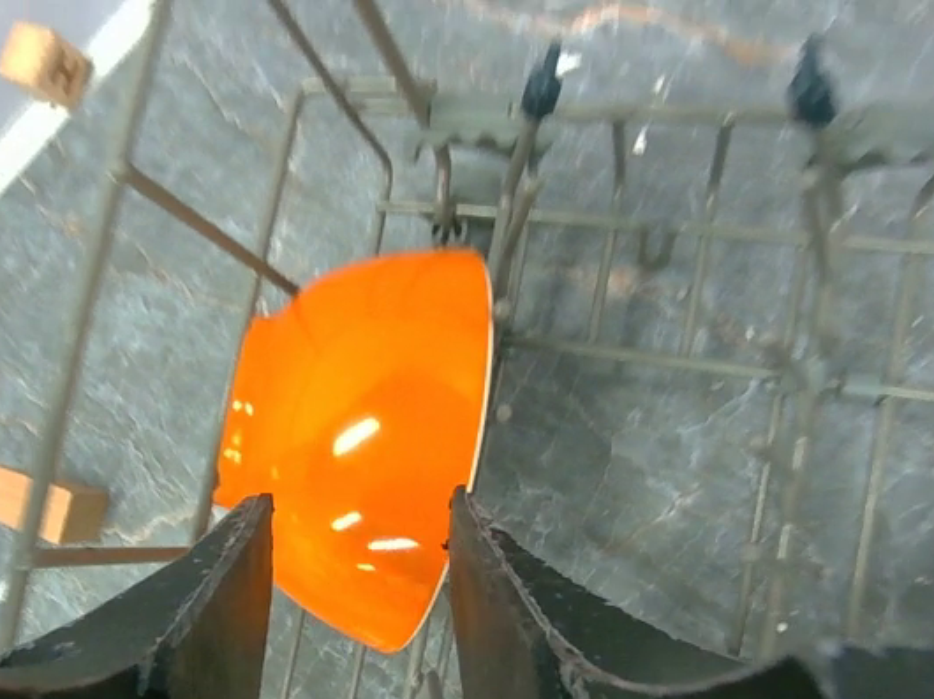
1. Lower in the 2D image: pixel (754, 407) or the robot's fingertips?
the robot's fingertips
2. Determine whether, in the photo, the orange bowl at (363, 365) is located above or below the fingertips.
above
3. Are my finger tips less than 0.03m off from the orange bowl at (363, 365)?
no
